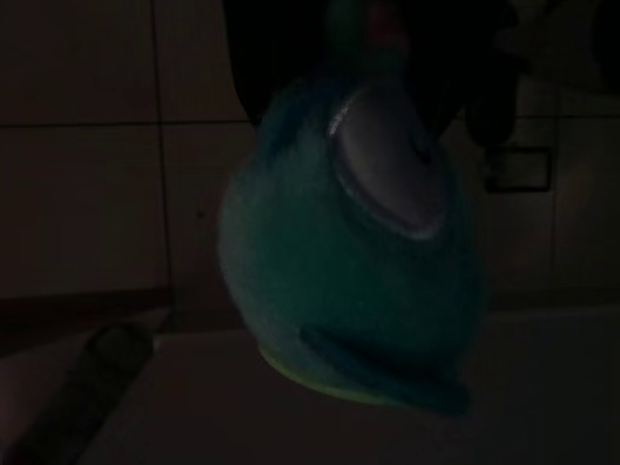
Prompt: So how far away from us is the spot at x=389, y=211 in this picture? Answer in metres. No need to be exact.
Response: 0.07

Prompt: Any teal plush toy in view?
Response: yep

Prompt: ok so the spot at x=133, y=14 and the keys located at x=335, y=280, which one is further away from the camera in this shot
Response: not in view

